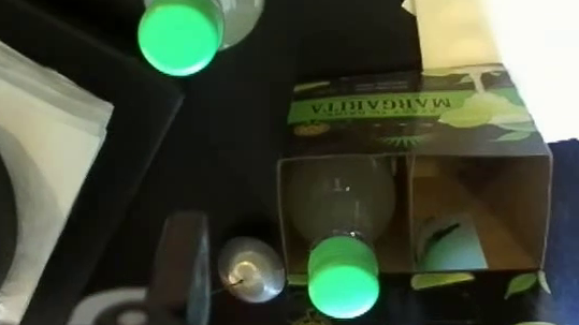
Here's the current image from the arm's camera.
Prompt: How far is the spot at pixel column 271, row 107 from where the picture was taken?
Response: 432 millimetres.

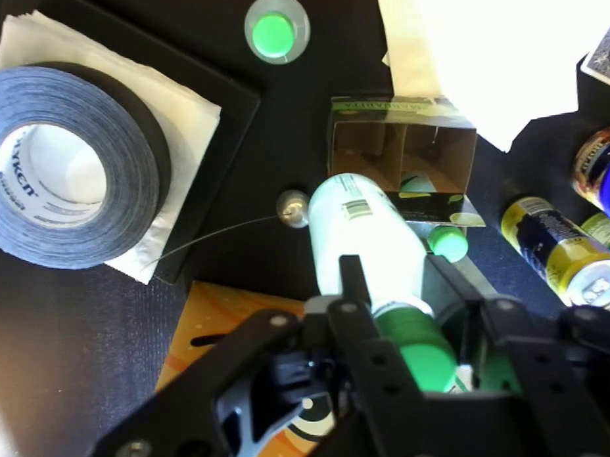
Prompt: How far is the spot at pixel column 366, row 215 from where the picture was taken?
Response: 207 millimetres.

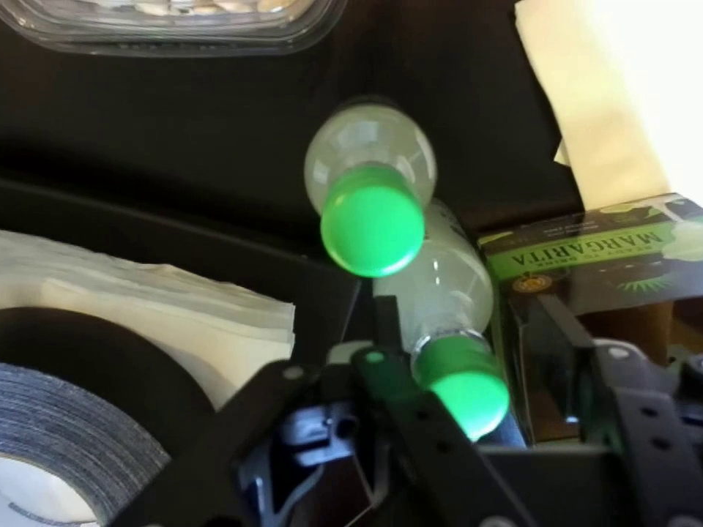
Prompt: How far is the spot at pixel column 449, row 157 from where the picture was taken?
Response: 288 millimetres.

